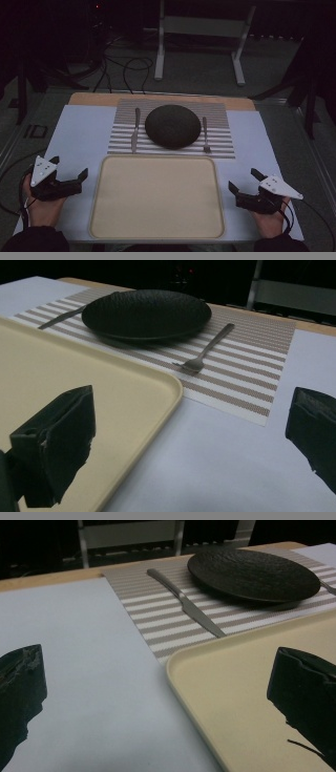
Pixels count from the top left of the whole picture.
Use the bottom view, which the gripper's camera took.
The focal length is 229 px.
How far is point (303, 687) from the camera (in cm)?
7.5
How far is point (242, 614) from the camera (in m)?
0.32
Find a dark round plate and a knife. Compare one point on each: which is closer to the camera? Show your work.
Dark round plate: at (253, 574), depth: about 40.9 cm
Knife: at (185, 603), depth: about 34.0 cm
Depths: 34.0 < 40.9
Answer: knife
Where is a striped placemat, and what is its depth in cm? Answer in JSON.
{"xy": [160, 608], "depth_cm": 33.4}
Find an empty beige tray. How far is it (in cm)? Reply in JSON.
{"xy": [239, 693], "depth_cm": 21.5}
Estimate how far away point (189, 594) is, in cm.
36.6
